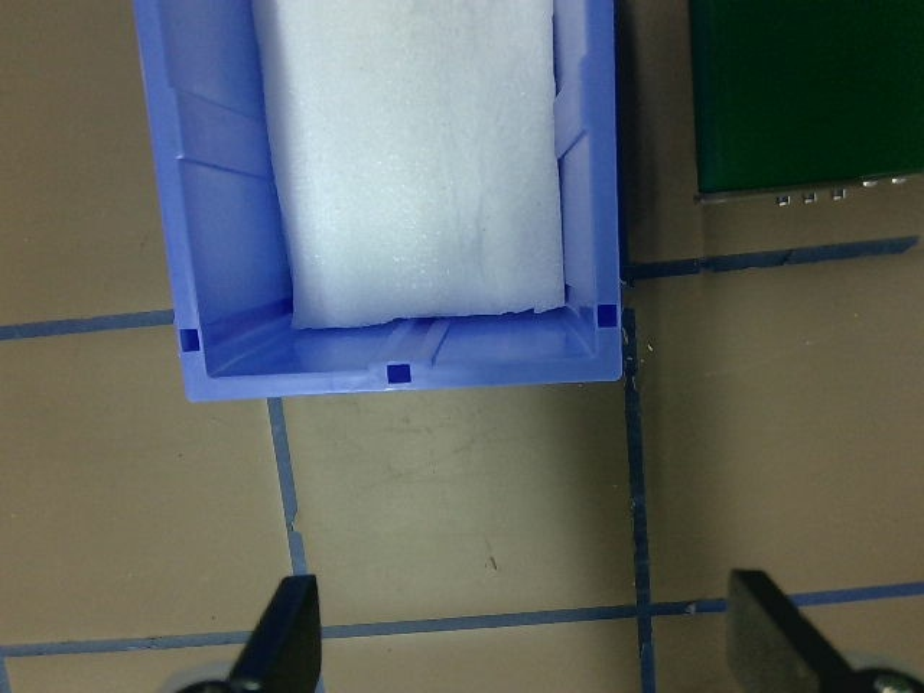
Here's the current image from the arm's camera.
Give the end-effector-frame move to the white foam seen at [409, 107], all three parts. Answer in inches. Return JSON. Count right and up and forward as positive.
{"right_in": -1.8, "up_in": 6.7, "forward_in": 9.6}
